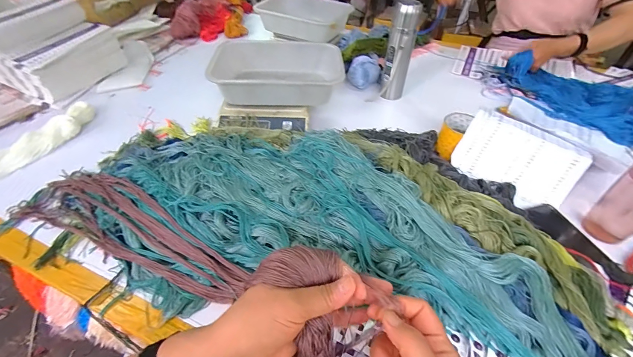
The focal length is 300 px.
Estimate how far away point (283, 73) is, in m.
0.63
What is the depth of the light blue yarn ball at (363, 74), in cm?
86.8
